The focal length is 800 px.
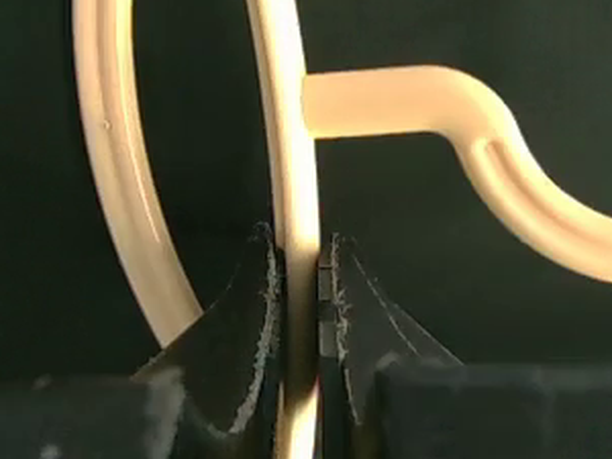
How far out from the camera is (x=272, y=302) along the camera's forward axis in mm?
110

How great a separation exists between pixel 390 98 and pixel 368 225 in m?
0.058

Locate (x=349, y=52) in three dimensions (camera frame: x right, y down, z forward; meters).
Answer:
(0.010, -0.039, 0.173)

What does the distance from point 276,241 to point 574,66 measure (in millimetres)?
88

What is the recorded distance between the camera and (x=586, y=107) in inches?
7.26

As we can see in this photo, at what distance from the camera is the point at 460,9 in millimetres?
175

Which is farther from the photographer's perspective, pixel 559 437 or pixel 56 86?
pixel 56 86

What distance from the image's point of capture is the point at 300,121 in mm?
126

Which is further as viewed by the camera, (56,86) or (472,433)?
(56,86)

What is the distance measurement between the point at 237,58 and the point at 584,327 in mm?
104

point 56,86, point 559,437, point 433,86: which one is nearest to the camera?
point 559,437

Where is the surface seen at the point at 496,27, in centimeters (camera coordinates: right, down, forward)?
(4.3, -4.6, 17.7)

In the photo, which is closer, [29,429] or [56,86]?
[29,429]

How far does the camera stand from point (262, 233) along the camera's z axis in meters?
0.146

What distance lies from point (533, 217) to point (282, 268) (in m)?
0.041

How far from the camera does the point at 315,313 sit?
12.7cm

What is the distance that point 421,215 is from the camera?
7.12 inches

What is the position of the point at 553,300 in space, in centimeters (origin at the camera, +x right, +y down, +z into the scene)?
(5.9, 1.7, 19.0)

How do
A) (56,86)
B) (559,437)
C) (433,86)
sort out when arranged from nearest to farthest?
(559,437)
(433,86)
(56,86)

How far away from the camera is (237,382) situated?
0.082m

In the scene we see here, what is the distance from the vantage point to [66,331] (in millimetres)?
175

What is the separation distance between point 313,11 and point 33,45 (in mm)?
58
